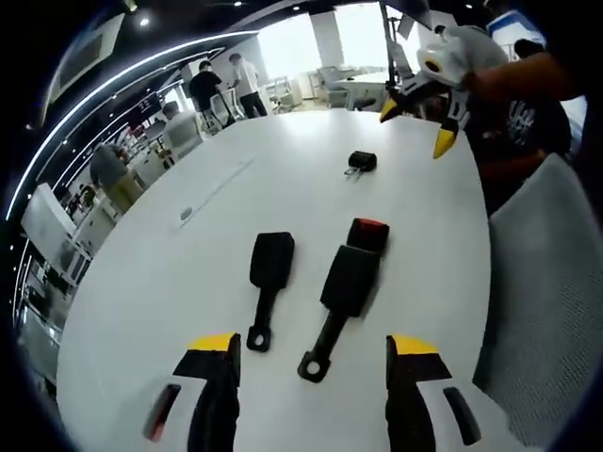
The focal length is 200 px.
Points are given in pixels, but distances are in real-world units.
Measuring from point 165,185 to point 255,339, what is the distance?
75.3 cm

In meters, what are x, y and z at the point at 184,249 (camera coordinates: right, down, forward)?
(-0.263, 0.016, 0.361)

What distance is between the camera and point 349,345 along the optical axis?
0.201m

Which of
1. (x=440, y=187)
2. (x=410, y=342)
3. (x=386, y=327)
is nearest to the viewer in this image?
(x=410, y=342)

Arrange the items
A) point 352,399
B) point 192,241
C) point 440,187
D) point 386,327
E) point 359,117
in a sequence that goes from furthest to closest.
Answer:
point 359,117, point 192,241, point 440,187, point 386,327, point 352,399

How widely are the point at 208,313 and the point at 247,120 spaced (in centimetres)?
112.3

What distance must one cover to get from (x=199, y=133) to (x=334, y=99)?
160.9 centimetres

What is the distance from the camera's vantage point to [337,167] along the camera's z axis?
0.417 m

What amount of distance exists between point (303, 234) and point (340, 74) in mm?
2685

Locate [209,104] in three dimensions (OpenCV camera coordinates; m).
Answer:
(-1.483, -2.032, 2.182)

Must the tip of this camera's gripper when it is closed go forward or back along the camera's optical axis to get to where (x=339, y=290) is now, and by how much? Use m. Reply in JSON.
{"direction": "forward", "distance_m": 0.102}

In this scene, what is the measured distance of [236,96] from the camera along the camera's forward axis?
2.511 meters

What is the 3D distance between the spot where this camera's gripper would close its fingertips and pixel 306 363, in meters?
0.109

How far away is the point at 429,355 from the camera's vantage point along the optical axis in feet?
0.237

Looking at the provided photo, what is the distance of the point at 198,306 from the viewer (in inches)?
10.60

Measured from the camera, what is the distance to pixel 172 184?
62.0 cm

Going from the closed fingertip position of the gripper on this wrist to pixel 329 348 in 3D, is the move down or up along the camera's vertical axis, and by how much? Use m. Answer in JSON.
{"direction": "down", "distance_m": 0.062}

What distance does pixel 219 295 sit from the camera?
27.5cm

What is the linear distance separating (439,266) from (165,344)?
1.435 ft

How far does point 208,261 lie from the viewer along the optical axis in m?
0.323

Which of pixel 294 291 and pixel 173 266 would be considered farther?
pixel 173 266

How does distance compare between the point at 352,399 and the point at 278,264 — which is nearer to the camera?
the point at 352,399

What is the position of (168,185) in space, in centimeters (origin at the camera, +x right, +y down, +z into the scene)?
(-56.7, -22.7, 63.4)

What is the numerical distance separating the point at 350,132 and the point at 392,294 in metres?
0.510

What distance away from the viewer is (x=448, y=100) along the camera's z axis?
0.185m

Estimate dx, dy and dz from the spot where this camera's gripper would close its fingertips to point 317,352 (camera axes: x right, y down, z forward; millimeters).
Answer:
(5, 65, 82)

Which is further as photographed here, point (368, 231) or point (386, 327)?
point (368, 231)
